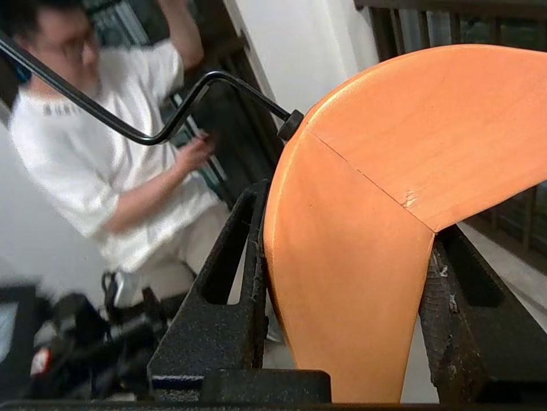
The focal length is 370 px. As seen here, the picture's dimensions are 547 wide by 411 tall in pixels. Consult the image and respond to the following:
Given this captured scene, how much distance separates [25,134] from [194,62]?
1.732 ft

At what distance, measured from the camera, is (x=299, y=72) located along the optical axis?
4.787ft

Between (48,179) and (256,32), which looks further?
(256,32)

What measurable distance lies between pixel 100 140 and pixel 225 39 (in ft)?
1.862

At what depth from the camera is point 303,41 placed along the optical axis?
1.409 meters

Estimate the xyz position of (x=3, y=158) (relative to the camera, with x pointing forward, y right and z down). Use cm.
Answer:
(122.6, -83.8, -14.6)

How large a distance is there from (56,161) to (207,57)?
24.13 inches

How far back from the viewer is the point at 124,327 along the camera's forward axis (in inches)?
23.25

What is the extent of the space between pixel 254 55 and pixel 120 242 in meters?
0.794

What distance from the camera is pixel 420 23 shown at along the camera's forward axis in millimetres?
1081

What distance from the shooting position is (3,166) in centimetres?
123.5

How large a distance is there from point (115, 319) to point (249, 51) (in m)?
1.071

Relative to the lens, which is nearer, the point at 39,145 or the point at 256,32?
the point at 39,145

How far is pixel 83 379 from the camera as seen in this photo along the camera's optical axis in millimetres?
560

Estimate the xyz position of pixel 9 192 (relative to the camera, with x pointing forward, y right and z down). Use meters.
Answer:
(1.271, -0.848, -0.043)

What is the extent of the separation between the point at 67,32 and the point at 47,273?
2.870 feet

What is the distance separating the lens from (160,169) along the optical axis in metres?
1.190

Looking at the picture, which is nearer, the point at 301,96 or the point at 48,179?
the point at 48,179

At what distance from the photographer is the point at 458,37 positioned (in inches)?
37.70

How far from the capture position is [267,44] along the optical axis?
136.7cm

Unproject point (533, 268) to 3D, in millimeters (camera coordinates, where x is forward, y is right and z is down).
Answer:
(1100, 830, 200)
